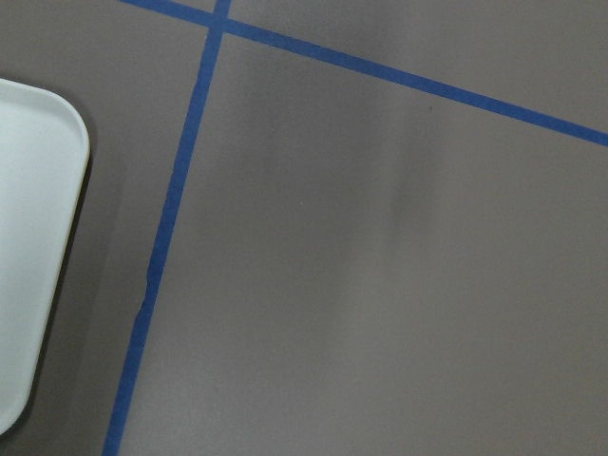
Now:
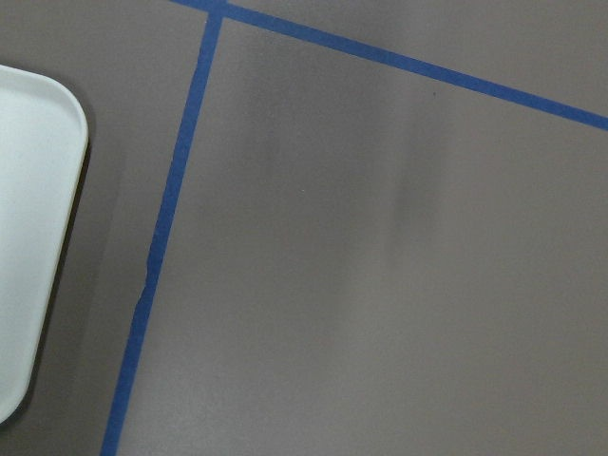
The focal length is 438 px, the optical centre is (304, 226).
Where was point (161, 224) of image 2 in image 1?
[162, 237]
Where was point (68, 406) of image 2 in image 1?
[68, 417]
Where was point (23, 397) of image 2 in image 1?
[22, 411]
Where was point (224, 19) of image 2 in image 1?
[224, 34]
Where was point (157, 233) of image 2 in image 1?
[157, 245]
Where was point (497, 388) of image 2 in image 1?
[492, 397]
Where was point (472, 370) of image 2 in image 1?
[468, 380]
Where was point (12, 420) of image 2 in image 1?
[11, 434]
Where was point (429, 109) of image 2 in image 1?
[426, 123]
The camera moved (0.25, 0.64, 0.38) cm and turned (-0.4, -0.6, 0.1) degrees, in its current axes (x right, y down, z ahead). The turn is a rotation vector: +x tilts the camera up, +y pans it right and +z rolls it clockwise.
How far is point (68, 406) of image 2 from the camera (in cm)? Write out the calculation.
Same point in image 1: (68, 417)
Lens distortion: small
Corrected for the turn = (68, 417) rotated by (0.4, 0.6, -0.1) degrees = (75, 413)
Parallax in x = 75 − 68 = 7 px, too small to triangulate
Depth ≈ 28.3 cm
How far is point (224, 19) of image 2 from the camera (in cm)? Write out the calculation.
Same point in image 1: (224, 34)
Lens distortion: small
Corrected for the turn = (224, 34) rotated by (0.4, 0.6, -0.1) degrees = (228, 31)
Parallax in y = 31 − 19 = 12 px
Pixels from centre = 31 − 226 = -195 px
Depth = (focal length × move down − pixels from centre × move ahead) ÷ parallax = (438 × 0.64 − (-195) × 0.38) ÷ 12 = (280.32 − (-74.1)) ÷ 12 = 354.42 ÷ 12 = 29.5 cm
